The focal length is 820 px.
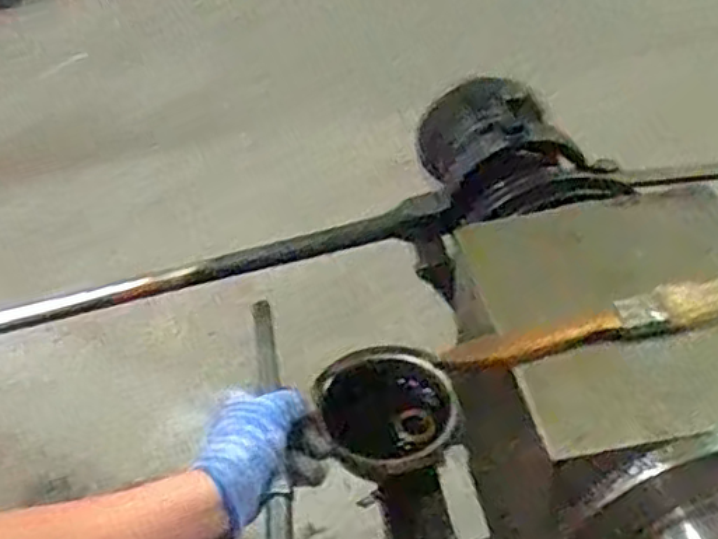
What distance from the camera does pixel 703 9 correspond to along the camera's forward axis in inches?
37.03

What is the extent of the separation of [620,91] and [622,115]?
32 mm

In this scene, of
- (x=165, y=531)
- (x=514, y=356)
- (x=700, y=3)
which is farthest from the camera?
(x=700, y=3)

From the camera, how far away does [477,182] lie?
613mm

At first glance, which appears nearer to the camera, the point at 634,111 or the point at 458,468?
the point at 458,468

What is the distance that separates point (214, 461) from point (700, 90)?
0.79m

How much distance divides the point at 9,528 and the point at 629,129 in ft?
2.72

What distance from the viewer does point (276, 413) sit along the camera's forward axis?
0.56 meters

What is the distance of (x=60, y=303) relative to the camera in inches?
24.52

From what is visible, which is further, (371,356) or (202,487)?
(371,356)

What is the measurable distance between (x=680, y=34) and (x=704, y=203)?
0.56 meters

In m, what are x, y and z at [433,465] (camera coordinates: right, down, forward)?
(0.064, 0.169, 0.708)

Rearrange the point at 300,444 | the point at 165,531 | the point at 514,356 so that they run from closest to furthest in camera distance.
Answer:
the point at 514,356 < the point at 165,531 < the point at 300,444

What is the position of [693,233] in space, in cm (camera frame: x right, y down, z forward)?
(19.9, -2.2, 49.1)

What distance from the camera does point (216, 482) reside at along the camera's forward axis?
1.712 feet

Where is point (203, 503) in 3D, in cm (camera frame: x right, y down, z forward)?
(-9.7, 14.6, 51.1)

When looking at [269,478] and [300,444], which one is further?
[300,444]

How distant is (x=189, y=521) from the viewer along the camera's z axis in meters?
0.51

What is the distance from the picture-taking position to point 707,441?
1.159 ft

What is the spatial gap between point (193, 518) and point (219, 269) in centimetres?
19.8

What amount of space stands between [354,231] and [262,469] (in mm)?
196

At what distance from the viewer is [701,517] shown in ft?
1.21

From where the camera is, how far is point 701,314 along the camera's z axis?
40.2 centimetres
